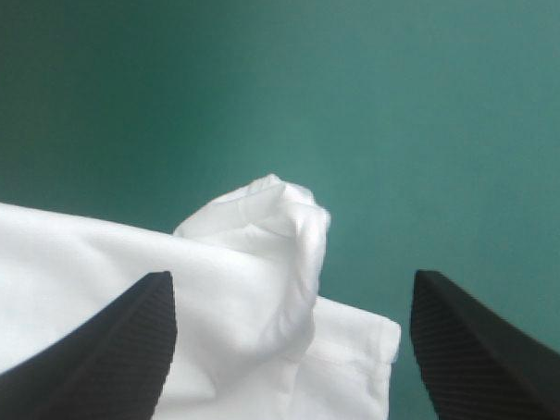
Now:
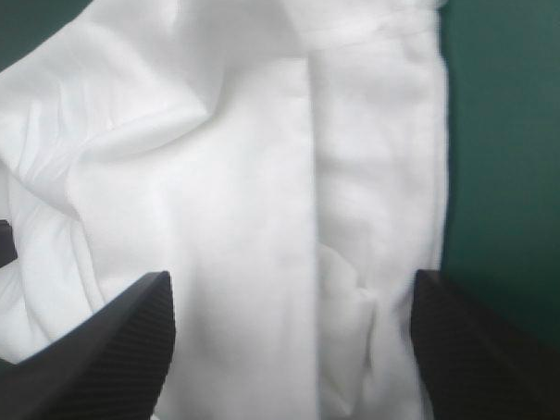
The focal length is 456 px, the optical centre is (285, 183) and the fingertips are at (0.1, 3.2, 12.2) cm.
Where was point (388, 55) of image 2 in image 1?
[354, 382]
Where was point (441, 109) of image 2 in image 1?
out of view
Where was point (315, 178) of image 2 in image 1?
out of view
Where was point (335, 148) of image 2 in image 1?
out of view
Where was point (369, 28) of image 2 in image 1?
[347, 357]
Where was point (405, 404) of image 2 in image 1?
out of view
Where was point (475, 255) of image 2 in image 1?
out of view
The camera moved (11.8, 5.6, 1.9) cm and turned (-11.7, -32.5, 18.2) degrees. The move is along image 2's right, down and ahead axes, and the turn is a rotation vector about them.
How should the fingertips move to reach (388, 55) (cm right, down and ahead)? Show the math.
In image 1: (354, 382)
Lens distortion: small
Corrected for the turn = (354, 382) rotated by (11.7, 32.5, -18.2) degrees = (730, 238)
Shift in x = 730 - 388 = 342 px
Pixels from centre = 730 - 285 = 445 px
Depth = (focal length × move right - pixels from centre × move ahead) / shift = (456 × 11.8 - 445 × 1.9) / 342 = (5380.8 - 845.5) / 342 = 4535.3 / 342 = 13.3 cm
Right of the camera = (x - centre x) × depth / focal length = (388 - 285) × 13.3 / 456 = 3.0 cm
Down from the camera = (y - centre y) × depth / focal length = (55 - 183) × 13.3 / 456 = -3.7 cm
Offset = (right, down, depth) - fingertips = (3.0, -3.7, 13.3) - (0.1, 3.2, 12.2) = (2.9, -6.9, 1.1) cm
Between the fingers? no
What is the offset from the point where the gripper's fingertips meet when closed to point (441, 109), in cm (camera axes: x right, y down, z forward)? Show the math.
In image 1: out of view, so can't triangulate
Depth by eye ≈ 12.5 cm
Right of the camera = (x - centre x) × depth / focal length = (441 - 285) × 12.5 / 456 = 4.3 cm
Down from the camera = (y - centre y) × depth / focal length = (109 - 183) × 12.5 / 456 = -2.0 cm
Offset = (right, down, depth) - fingertips = (4.3, -2.0, 12.5) - (0.1, 3.2, 12.2) = (4.2, -5.2, 0.3) cm
Between the fingers? no
